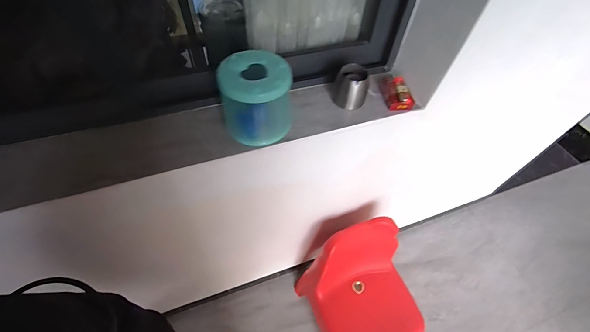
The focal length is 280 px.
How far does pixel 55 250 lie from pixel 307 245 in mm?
801

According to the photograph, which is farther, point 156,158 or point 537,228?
point 537,228

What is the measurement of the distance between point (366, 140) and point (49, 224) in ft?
2.456

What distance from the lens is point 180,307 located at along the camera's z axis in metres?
1.170

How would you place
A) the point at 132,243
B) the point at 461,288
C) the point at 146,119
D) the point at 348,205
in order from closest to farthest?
the point at 146,119 < the point at 132,243 < the point at 348,205 < the point at 461,288

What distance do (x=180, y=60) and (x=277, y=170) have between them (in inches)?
34.94

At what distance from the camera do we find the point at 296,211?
87.9cm

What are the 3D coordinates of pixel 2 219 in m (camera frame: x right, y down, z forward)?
(-0.492, 0.089, 0.468)

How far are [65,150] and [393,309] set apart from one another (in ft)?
3.358

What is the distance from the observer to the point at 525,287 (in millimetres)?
1355

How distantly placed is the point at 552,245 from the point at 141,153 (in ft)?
6.325

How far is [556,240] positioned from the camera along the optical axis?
5.002ft

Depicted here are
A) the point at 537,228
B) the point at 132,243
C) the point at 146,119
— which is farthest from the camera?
the point at 537,228

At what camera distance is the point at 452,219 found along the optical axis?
158.4 centimetres

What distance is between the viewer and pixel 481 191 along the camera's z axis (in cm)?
143.9

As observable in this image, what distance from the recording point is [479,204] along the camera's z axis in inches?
66.24

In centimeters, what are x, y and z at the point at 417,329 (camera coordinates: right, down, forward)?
(40.7, 54.2, 92.7)

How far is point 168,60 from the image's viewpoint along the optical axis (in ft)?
3.981

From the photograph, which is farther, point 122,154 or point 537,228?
point 537,228

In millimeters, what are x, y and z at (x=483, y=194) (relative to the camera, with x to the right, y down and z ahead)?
(994, 151, 1472)

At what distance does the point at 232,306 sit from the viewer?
127.0 centimetres

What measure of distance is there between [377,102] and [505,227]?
140.2cm

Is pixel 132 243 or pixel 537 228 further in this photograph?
pixel 537 228
